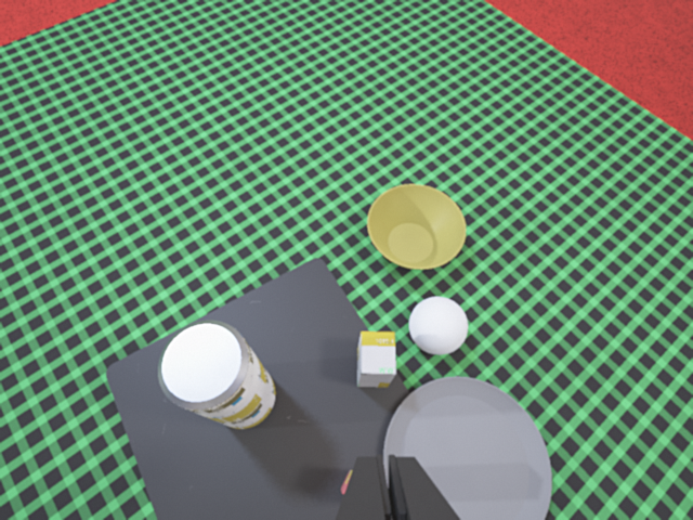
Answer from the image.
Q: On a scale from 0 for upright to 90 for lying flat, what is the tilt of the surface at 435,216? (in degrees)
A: 34
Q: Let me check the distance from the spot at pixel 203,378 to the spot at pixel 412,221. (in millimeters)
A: 278
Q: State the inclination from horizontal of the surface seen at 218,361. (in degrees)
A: 0
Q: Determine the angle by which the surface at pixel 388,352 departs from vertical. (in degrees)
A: 89
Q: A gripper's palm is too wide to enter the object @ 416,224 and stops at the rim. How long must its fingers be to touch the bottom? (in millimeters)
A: 36
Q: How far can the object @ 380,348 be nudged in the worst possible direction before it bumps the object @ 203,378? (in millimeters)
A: 72
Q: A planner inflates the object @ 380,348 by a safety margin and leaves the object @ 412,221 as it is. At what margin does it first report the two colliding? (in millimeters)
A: 70
